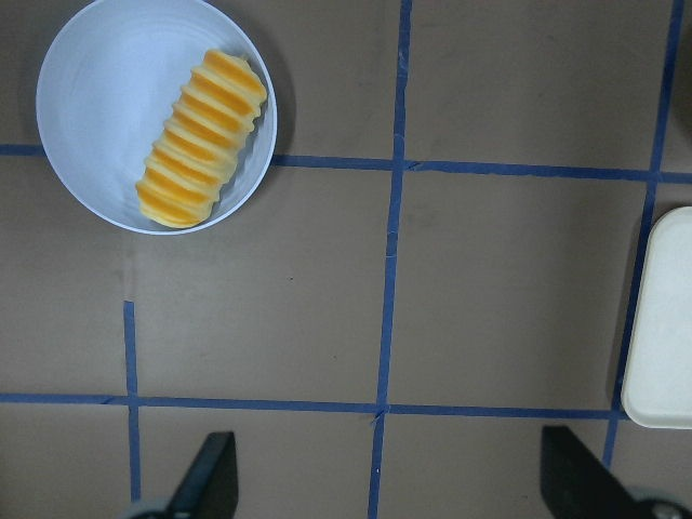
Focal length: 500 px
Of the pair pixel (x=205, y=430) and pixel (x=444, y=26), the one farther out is pixel (x=205, y=430).
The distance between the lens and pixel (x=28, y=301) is 47 centimeters.
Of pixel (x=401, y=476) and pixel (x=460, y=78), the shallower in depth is pixel (x=460, y=78).
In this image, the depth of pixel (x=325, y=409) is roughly 50 centimeters.
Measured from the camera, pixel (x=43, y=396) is 49 centimeters away.
